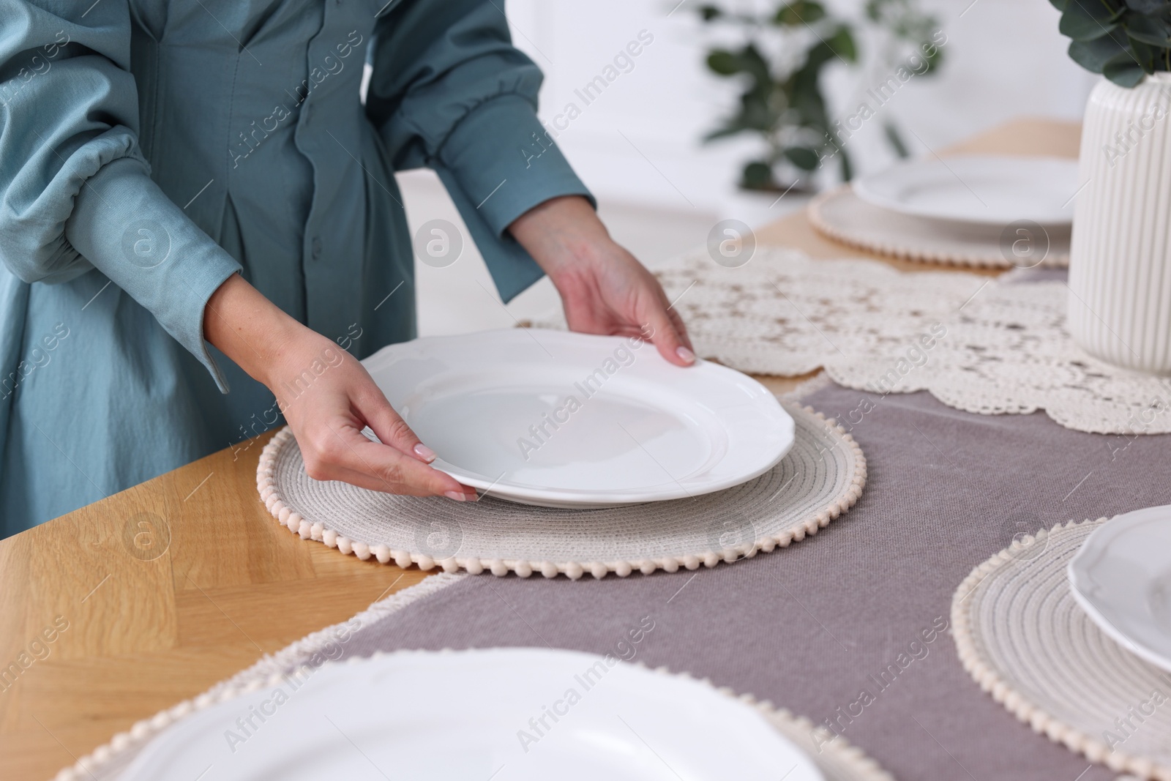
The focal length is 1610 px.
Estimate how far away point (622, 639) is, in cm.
80.8
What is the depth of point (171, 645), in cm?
81.1
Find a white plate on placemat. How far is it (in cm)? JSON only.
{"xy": [581, 416], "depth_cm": 101.4}
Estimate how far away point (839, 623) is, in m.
0.822
